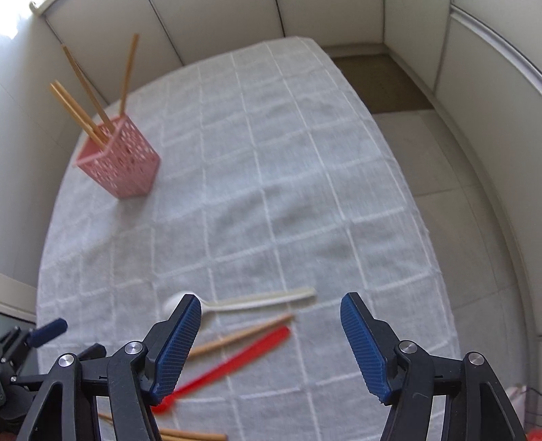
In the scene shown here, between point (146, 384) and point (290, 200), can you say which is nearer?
point (146, 384)

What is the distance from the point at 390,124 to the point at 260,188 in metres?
0.598

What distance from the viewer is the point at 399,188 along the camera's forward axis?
0.242 meters

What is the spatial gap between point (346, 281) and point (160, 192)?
0.254 meters

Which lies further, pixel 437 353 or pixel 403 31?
pixel 403 31

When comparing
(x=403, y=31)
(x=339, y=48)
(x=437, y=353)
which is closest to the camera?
(x=437, y=353)

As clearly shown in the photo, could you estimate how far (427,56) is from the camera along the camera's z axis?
51.9 cm

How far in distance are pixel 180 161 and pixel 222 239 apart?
143 mm

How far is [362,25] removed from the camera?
0.671 metres

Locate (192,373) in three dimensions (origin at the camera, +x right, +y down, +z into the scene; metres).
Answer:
(-0.078, 0.142, 0.212)

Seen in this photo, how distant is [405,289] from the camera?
7.99 inches

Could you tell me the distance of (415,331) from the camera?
0.612 ft

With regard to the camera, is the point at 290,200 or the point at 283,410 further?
the point at 290,200

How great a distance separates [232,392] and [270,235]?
0.159 m

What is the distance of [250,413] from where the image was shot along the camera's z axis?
0.615 ft

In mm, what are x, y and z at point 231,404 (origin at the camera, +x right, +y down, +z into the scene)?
(-37, 164, 194)

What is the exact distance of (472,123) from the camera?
0.450 m

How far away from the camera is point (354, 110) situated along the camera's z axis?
0.298 metres

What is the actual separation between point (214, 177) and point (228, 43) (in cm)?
73.6

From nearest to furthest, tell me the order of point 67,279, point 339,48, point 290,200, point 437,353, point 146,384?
point 146,384 → point 437,353 → point 290,200 → point 67,279 → point 339,48

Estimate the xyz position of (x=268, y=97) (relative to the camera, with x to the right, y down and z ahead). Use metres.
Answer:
(-0.005, -0.195, 0.341)

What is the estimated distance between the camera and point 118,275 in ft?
0.888

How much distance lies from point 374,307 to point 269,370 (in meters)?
0.109
